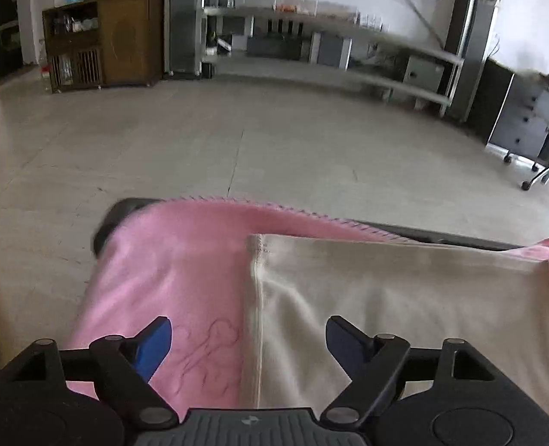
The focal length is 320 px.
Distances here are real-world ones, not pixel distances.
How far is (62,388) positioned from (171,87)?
1.957 m

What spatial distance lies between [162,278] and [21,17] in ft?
11.807

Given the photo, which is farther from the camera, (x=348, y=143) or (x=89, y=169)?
(x=348, y=143)

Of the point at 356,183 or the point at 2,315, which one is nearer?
the point at 2,315

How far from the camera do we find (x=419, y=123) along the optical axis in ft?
5.930

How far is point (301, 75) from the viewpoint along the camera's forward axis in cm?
192.2

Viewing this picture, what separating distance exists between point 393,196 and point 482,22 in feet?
5.196

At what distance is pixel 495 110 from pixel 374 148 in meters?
1.108

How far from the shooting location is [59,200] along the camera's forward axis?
863 mm

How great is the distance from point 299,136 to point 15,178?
120.0 cm

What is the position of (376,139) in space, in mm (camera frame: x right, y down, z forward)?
(503, -409, 1481)

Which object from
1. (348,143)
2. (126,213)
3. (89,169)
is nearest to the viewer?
(126,213)

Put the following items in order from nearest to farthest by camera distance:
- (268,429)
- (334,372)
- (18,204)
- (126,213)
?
(268,429)
(334,372)
(126,213)
(18,204)

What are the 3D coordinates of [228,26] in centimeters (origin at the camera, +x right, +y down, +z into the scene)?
(-26.4, -122.6, 171.0)

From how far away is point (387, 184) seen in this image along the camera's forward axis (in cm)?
118.5

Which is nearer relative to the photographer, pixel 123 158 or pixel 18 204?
pixel 18 204

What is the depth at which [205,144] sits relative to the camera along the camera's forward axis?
1216mm

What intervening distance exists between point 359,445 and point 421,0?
2383mm

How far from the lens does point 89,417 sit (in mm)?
49

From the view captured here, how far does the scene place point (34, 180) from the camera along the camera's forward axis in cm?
93.4

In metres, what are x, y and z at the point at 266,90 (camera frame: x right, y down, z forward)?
(-0.037, -0.797, 1.806)

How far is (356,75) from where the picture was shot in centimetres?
178.8

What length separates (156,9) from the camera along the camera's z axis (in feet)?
4.853
